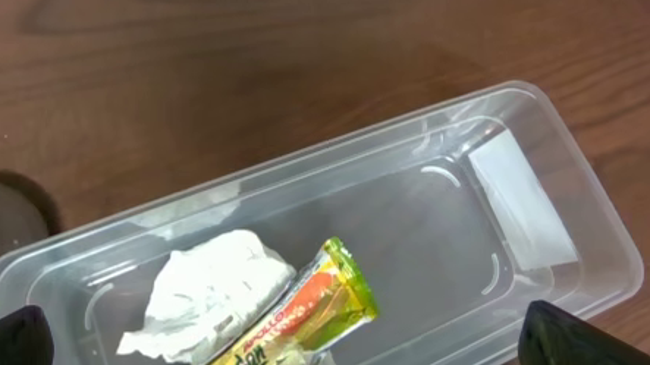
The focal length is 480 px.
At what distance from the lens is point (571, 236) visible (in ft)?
0.981

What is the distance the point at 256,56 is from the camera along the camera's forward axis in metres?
0.371

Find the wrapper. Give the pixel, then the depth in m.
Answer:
(280,337), 0.281 m

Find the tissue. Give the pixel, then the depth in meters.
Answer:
(209, 295), 0.286 meters

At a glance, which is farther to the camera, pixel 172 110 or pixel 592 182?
pixel 172 110

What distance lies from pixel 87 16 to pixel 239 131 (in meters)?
0.153

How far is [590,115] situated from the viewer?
0.416 meters

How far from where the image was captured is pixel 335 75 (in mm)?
380

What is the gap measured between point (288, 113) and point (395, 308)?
0.529ft

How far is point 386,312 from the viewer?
0.334 meters

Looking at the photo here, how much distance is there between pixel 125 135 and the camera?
1.091ft

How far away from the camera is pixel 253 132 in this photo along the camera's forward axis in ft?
1.157

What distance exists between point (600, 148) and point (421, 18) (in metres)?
0.180

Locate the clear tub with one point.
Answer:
(545, 189)

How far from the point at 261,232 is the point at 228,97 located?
10.7cm

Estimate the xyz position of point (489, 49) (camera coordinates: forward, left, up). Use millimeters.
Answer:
(415, -137, 113)

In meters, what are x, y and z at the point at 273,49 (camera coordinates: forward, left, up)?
(0.376, 0.042, 0.107)

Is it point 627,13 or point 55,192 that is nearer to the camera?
point 55,192

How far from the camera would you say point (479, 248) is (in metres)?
0.362

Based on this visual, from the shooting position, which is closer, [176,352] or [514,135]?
[176,352]
